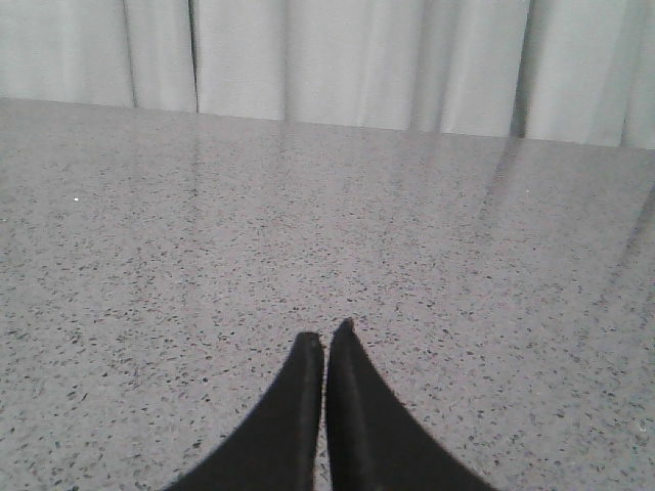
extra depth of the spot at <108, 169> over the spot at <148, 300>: 16.0 cm
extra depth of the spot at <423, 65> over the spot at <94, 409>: 41.7 cm
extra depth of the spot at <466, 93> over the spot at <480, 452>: 42.1 cm
